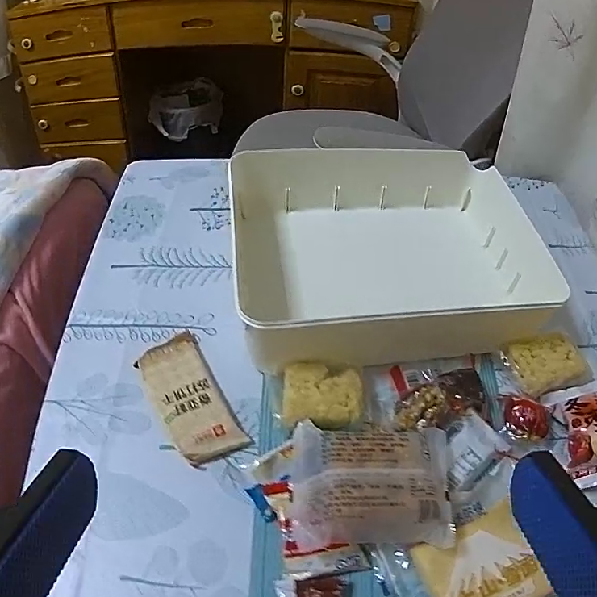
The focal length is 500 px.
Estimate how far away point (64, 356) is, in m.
0.449
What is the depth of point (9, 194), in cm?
75.6
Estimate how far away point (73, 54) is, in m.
1.180
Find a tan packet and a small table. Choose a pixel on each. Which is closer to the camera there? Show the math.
Tan packet: pixel (190, 398), depth ≈ 41.6 cm
Small table: pixel (148, 527), depth ≈ 35.5 cm
Compare the depths: 35.5 < 41.6
Answer: small table
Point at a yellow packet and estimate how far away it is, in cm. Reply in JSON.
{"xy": [487, 583], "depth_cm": 31.1}
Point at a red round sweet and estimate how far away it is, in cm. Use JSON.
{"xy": [525, 418], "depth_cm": 39.3}
